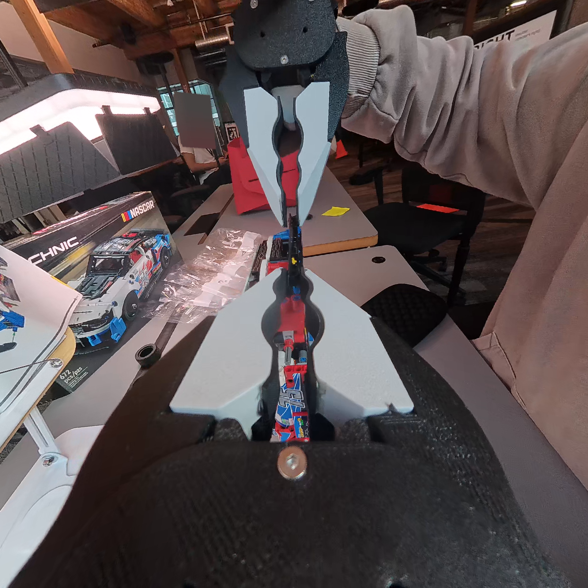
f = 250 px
**Depth estimate for pixel [308, 160], please. Measure in centimeters.**
18.6 centimetres

**Which of the two, the grey sleeve at [445, 105] or pixel [274, 388], is further from the camera?**
the grey sleeve at [445, 105]

**What's the depth of pixel [239, 405] in this frame? Measure in centimeters.**
6.5 centimetres

**I want to know how far pixel [513, 140] is from the camera. Measure in centimeters.**
28.4 centimetres

**Where along the depth axis is pixel [34, 545], counting from the camera? Measure in centimeters.**
28.0 centimetres

